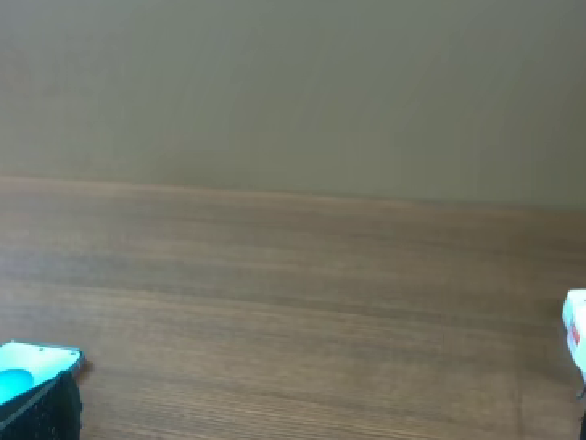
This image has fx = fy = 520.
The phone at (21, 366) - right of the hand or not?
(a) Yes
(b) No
(b) No
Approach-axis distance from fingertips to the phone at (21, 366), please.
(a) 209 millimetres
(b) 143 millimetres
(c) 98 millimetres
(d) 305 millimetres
(a) 209 millimetres
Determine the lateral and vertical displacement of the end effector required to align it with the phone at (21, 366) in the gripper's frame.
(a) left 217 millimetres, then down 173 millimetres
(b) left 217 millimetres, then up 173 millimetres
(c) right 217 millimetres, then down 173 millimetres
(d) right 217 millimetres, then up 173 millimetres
(a) left 217 millimetres, then down 173 millimetres
